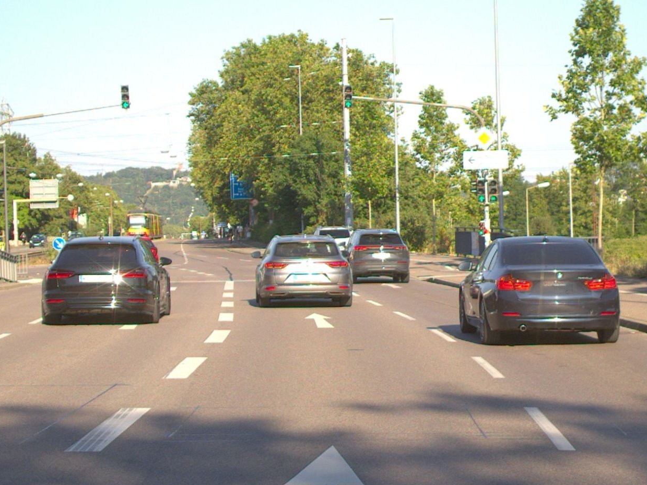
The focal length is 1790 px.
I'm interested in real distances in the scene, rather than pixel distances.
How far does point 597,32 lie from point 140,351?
116 ft

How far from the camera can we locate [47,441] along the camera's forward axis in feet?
42.8

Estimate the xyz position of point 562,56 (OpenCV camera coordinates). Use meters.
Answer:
(8.35, -6.47, 62.38)

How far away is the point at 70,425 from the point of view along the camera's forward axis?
46.7 ft

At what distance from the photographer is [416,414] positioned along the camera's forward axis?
48.7 feet

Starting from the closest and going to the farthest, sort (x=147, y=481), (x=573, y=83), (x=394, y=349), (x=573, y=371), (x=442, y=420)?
(x=147, y=481), (x=442, y=420), (x=573, y=371), (x=394, y=349), (x=573, y=83)

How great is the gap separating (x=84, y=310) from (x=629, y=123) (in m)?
31.2

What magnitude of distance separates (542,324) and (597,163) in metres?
34.6

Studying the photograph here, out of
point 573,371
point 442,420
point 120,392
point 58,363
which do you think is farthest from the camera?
point 58,363

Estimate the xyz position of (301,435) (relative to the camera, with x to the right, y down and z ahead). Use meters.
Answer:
(-0.16, 1.44, 13.40)

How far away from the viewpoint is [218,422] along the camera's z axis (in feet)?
47.0

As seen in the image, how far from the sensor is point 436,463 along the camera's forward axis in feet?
38.6

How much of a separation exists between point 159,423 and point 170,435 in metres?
0.82

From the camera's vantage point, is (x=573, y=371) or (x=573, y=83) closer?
(x=573, y=371)

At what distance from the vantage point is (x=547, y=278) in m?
22.3

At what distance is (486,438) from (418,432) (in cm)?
57

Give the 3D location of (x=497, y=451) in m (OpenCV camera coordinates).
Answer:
(1.21, 1.44, 12.34)

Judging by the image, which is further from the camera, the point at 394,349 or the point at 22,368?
the point at 394,349

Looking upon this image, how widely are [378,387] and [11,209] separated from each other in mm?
38295

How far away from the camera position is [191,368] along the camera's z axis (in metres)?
19.7

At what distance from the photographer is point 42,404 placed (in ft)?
51.9

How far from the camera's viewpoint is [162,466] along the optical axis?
11.7 metres
